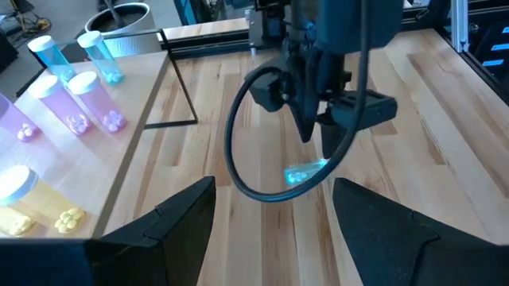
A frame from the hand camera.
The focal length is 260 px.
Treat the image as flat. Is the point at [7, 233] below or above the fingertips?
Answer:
below
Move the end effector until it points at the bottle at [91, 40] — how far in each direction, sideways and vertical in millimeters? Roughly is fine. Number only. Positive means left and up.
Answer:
[203, 69]
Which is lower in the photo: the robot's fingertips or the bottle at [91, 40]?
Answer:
the robot's fingertips
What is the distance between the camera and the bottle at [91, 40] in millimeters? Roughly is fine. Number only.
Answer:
297
